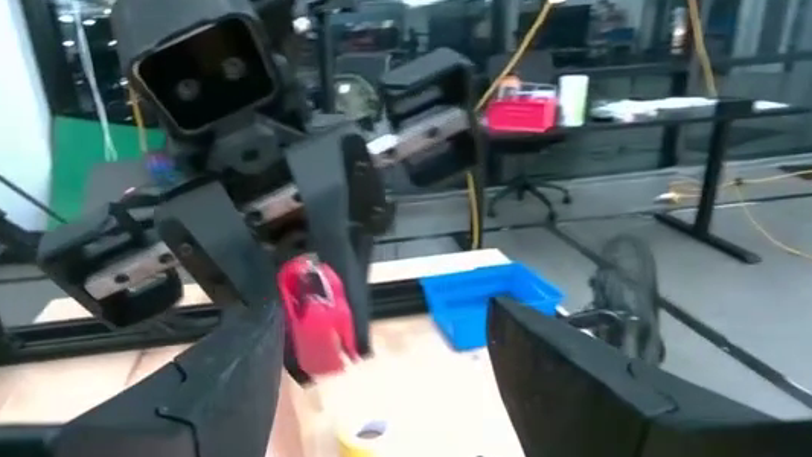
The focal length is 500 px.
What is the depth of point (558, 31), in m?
3.900
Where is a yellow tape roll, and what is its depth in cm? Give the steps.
Pixel: (361, 436)
Opposite edges: (341, 448), (388, 445)
Size in pixels = √((388 − 341)² + (448 − 445)²) = 47 px
Actual size ≈ 4.4 cm
Distance = focal length × actual size ÷ size in pixels = 500 × 4.4 ÷ 47 = 46.8 cm
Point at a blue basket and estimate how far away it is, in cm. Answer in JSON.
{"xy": [460, 291], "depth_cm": 70.1}
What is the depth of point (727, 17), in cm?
375.7
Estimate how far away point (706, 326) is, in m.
2.149
